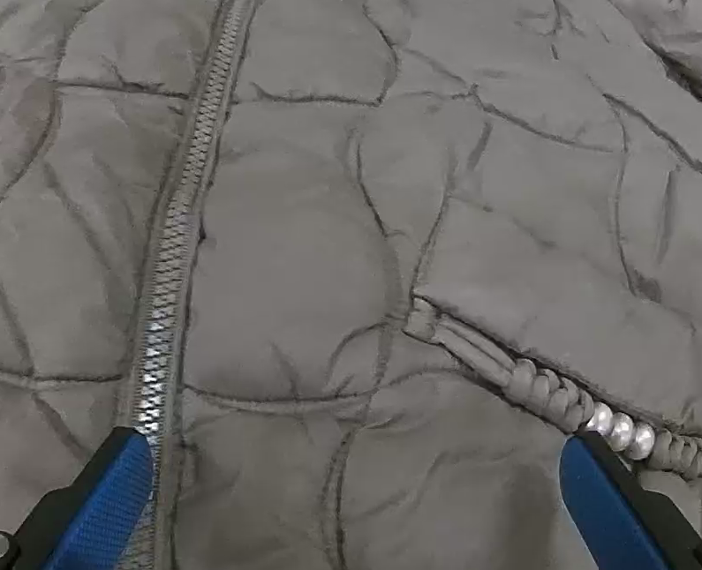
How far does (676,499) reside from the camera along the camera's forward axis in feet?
0.443

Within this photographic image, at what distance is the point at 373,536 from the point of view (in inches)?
4.26

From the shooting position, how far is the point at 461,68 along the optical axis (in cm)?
19.3

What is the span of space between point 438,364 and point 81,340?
0.286 ft

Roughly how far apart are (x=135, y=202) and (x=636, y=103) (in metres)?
0.206

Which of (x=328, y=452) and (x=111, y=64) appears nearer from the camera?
(x=328, y=452)

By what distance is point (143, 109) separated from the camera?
158 mm

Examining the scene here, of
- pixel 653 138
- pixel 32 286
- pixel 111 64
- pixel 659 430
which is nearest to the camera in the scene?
pixel 32 286

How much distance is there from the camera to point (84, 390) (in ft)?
0.371

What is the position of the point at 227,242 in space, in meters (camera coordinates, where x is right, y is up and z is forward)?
(-0.032, 0.011, 0.139)

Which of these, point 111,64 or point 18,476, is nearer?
point 18,476

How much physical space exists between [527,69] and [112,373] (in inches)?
7.34

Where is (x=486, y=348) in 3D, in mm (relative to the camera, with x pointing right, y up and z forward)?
(35, -16, 137)

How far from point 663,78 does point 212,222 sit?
0.779 feet

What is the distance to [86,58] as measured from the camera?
0.532ft

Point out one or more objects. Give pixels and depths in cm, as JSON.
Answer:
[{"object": "zip", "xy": [190, 220], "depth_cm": 14.2}, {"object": "large olive quilted coat", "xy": [367, 169], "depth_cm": 15.8}, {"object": "pearl-trimmed pocket", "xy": [587, 405], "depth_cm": 13.7}]

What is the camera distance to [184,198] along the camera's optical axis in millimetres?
145

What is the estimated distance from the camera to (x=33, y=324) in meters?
0.117
